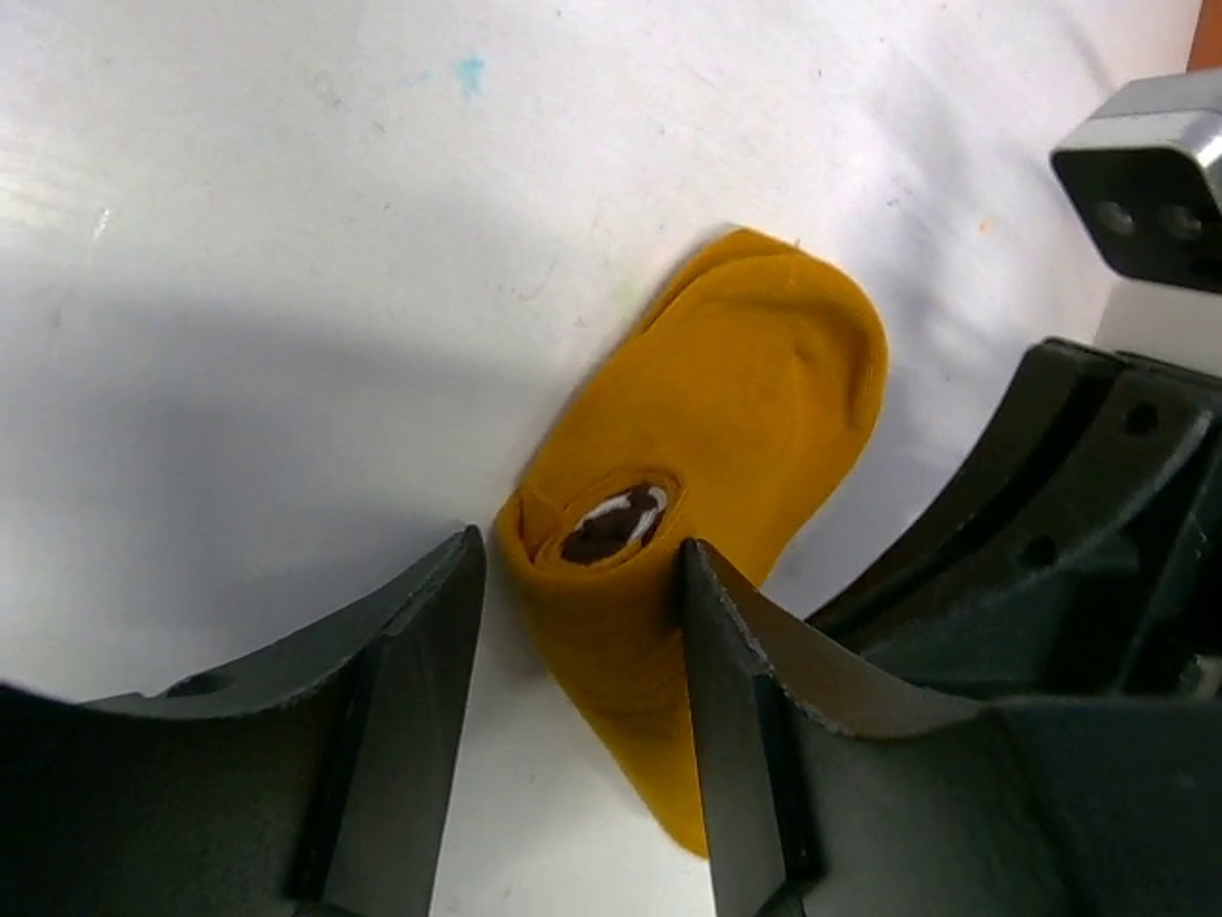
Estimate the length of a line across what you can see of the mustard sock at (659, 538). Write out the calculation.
Real span: about 12.4 cm
Opposite edges: (588, 720), (776, 241)
Span in pixels = sqrt((776 - 588)^2 + (720 - 241)^2) = 515 px
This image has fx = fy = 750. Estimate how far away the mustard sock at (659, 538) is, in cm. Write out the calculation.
Depth = focal length * real span / span in pixels = 750 * 12.4 / 515 = 18.1 cm
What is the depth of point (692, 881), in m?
0.220
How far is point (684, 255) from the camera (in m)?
0.178
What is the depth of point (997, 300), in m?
0.285
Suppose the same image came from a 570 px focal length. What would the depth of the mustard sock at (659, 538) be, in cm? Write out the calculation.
Depth = focal length * real span / span in pixels = 570 * 12.4 / 515 = 13.7 cm
